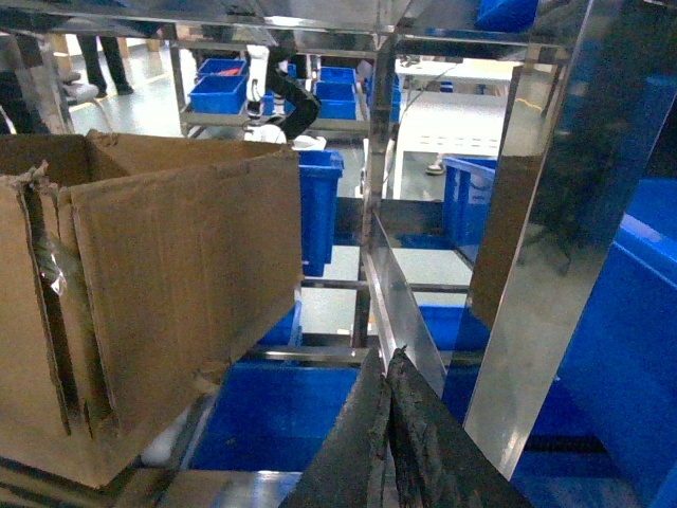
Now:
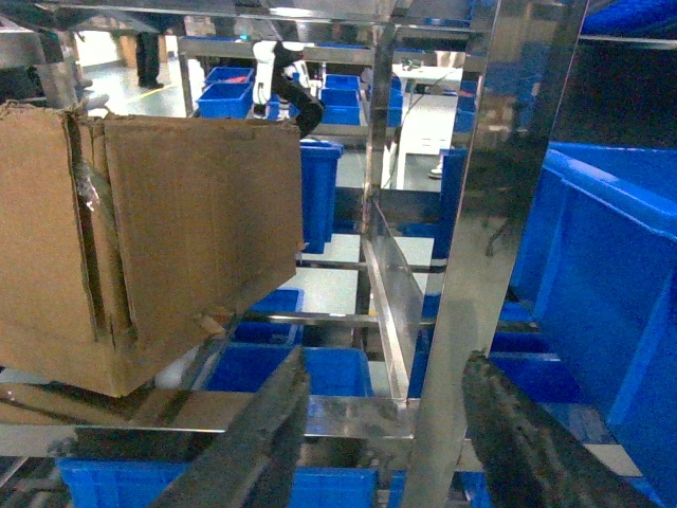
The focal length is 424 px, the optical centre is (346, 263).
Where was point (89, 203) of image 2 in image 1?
[54, 285]
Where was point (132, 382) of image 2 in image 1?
[114, 468]
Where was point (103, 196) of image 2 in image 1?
[71, 274]
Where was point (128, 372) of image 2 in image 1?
[109, 459]
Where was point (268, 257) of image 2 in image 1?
[265, 296]
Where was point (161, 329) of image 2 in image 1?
[146, 405]
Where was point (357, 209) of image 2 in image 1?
[356, 219]
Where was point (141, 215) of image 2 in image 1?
[119, 288]
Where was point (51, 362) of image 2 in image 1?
[18, 449]
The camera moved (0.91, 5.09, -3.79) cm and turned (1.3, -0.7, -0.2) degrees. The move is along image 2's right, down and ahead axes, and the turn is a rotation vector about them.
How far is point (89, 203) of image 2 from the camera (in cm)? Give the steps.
In image 1: (54, 285)
Lens distortion: small
Corrected for the turn = (54, 285) rotated by (-1.3, 0.7, 0.2) degrees = (61, 293)
Disparity in y = 293 - 203 = 90 px
Pixels from centre = 293 - 263 = 30 px
Depth = (focal length * move down - pixels from centre * move ahead) / disparity = (424 * 5.09 - 30 * (-3.79)) / 90 = (2158.16 - (-113.7)) / 90 = 2271.86 / 90 = 25.2 cm
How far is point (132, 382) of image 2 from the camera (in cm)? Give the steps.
In image 1: (114, 468)
Lens distortion: small
Corrected for the turn = (114, 468) rotated by (-1.3, 0.7, 0.2) degrees = (117, 478)
Disparity in y = 478 - 382 = 96 px
Pixels from centre = 478 - 263 = 215 px
Depth = (focal length * move down - pixels from centre * move ahead) / disparity = (424 * 5.09 - 215 * (-3.79)) / 96 = (2158.16 - (-814.85)) / 96 = 2973.01 / 96 = 31.0 cm
